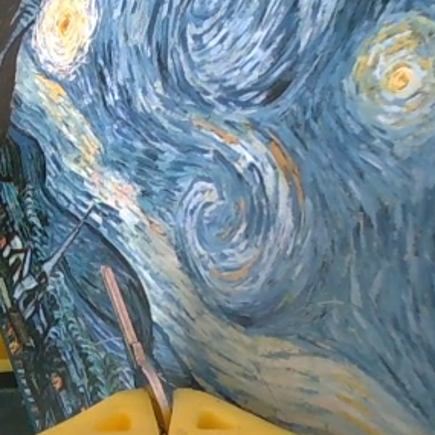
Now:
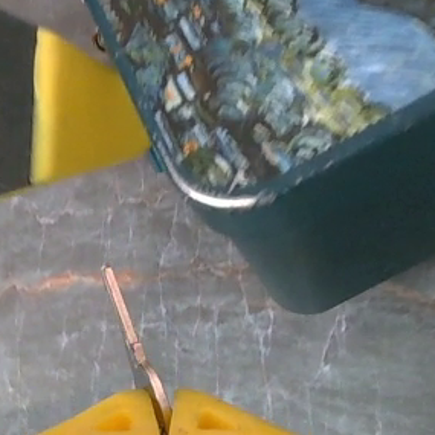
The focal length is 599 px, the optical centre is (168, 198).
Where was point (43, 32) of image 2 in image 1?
moved
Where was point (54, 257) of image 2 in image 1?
out of view
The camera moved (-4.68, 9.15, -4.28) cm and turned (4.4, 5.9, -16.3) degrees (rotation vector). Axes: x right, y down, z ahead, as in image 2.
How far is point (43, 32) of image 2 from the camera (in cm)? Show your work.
Same point in image 1: it moved, so can't triangulate
Depth by eye ≈ 13.4 cm
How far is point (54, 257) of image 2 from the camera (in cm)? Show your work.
Same point in image 1: out of view, so can't triangulate
Depth by eye ≈ 26.3 cm
